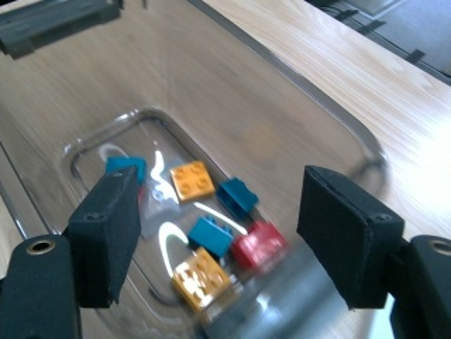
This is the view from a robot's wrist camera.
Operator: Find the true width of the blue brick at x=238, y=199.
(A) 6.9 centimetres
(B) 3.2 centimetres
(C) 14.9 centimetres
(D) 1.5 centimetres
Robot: B
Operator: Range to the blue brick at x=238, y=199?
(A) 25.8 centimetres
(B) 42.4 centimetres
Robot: A
